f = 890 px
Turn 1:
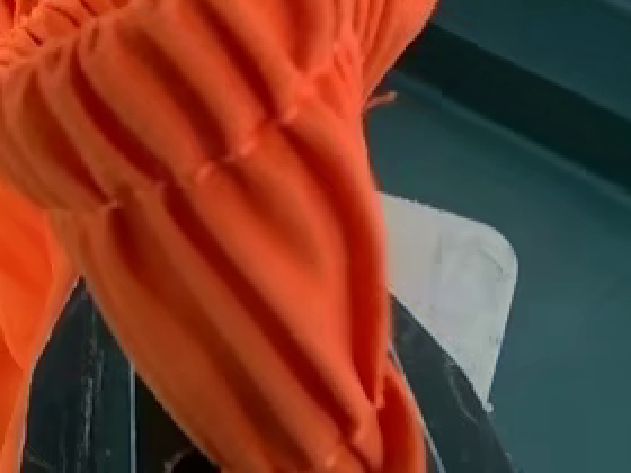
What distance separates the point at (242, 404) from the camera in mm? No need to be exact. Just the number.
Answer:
62
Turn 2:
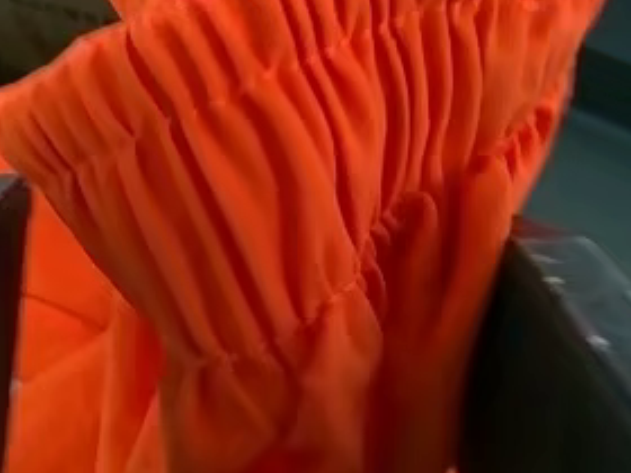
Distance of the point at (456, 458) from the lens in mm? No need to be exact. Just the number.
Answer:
88
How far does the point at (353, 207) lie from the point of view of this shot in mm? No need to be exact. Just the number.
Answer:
75
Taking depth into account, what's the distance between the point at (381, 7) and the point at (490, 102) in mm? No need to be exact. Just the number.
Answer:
13
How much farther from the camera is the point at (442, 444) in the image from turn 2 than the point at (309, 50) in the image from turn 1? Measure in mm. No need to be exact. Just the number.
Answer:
21
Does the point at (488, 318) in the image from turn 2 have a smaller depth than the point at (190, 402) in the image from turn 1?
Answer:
Nope.
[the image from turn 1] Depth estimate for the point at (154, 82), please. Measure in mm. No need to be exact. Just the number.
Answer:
60
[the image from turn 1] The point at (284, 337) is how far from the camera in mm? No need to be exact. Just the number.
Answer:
62
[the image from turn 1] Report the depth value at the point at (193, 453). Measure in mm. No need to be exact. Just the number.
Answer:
64
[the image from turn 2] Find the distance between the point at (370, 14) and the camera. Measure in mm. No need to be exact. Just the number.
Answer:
71
